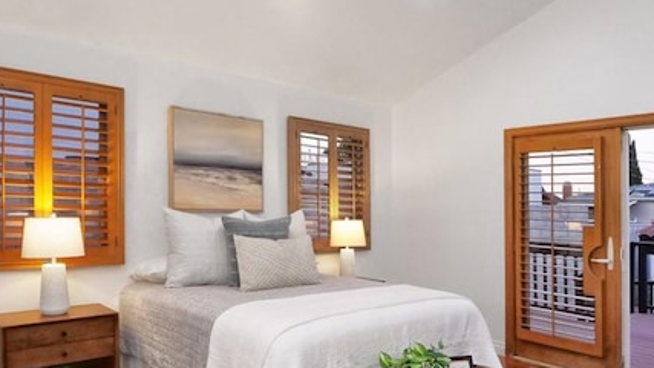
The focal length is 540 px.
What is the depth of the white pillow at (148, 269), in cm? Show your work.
Edge pixels: (129, 272), (166, 272)
Real size ~ 25.1 cm
Size in pixels = 166 - 129 = 37 px
Distance from the camera = focal length * real size / size in pixels = 540 * 25.1 / 37 = 366.3 cm
